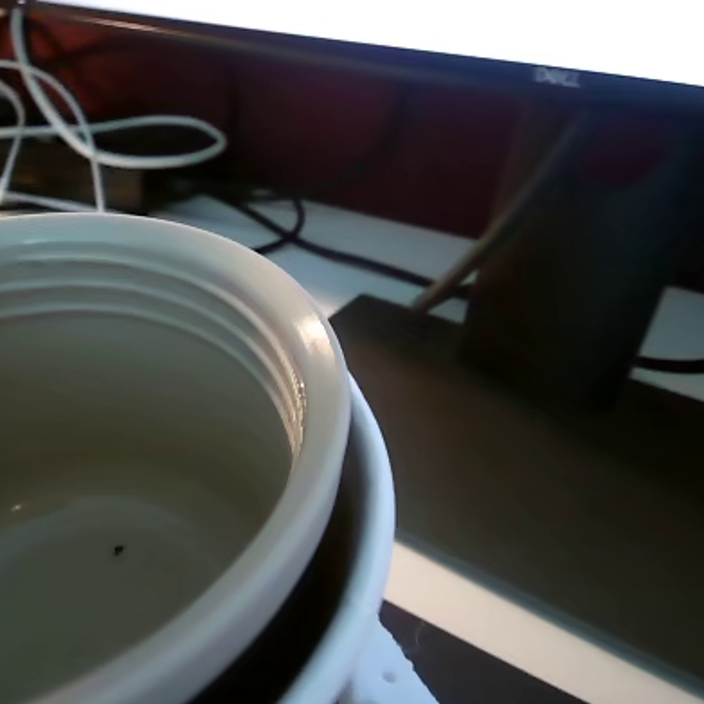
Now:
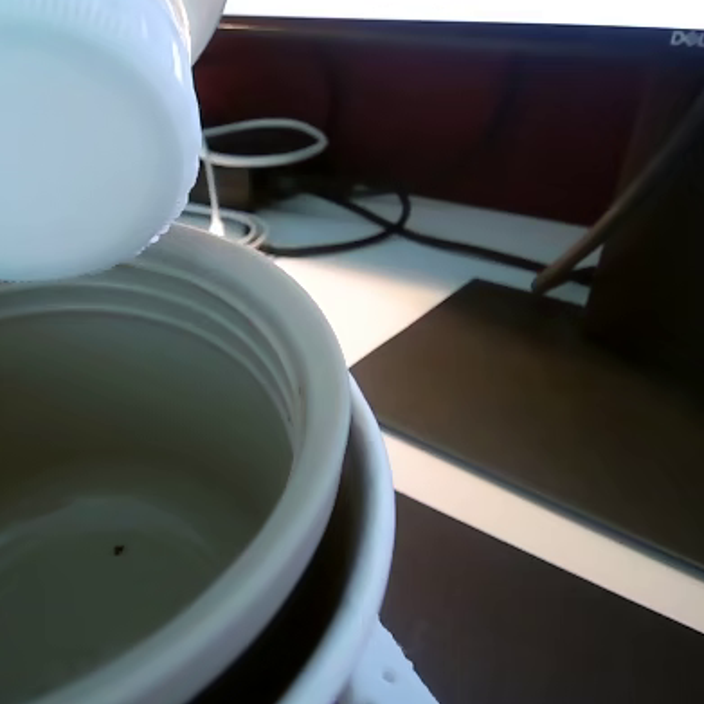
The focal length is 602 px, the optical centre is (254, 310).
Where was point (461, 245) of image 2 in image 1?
[353, 257]
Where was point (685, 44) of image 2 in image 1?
[549, 81]
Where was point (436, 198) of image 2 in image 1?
[332, 206]
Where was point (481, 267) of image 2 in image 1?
[370, 281]
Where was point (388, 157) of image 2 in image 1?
[286, 163]
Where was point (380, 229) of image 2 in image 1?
[276, 237]
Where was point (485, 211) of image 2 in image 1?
[378, 221]
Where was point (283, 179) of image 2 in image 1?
[179, 181]
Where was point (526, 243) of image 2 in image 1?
[413, 257]
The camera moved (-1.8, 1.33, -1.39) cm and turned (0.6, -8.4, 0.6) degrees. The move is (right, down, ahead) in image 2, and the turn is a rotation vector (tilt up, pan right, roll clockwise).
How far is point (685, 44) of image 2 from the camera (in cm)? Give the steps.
Same point in image 1: (549, 81)
Lens distortion: too large to triangulate
Depth by eye ≈ 19.7 cm
